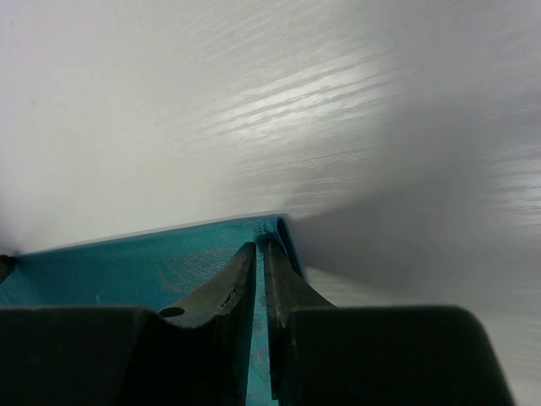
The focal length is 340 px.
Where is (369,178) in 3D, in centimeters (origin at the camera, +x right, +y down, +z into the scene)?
(3.5, -1.0, 11.8)

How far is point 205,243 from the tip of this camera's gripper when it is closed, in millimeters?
37

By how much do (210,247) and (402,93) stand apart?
11.5cm

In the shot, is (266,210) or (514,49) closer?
(514,49)

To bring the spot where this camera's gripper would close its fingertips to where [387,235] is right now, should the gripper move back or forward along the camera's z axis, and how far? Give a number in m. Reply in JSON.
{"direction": "back", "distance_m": 0.026}

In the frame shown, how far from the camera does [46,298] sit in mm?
302

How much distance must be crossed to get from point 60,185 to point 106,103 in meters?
0.08

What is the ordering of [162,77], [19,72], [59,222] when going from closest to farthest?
[162,77] → [19,72] → [59,222]

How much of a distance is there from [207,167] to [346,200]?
0.209 ft

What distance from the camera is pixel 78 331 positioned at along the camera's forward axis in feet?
0.11

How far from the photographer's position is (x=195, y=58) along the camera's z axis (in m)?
0.13

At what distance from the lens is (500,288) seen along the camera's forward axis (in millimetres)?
112

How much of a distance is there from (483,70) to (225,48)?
0.280ft

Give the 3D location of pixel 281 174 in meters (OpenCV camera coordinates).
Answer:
(0.004, -0.012, 0.134)

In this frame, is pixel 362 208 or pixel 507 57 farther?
pixel 362 208

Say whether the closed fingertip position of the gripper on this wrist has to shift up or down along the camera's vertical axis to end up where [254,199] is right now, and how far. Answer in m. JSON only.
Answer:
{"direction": "up", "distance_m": 0.022}

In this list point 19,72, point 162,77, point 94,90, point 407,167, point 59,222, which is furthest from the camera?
point 59,222

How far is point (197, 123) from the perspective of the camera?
0.472 feet

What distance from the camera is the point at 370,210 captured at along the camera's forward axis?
0.402 feet

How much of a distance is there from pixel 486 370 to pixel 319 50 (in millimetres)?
102

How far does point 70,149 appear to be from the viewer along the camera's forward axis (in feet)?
0.63

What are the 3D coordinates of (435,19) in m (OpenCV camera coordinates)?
(0.045, -0.052, 0.092)

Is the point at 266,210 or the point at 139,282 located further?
the point at 139,282

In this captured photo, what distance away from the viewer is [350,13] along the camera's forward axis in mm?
101

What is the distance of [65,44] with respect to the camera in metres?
0.16

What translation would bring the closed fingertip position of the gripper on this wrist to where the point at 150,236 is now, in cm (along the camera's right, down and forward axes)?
(-6.5, -0.1, 4.3)

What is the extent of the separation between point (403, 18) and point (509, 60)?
0.03 metres
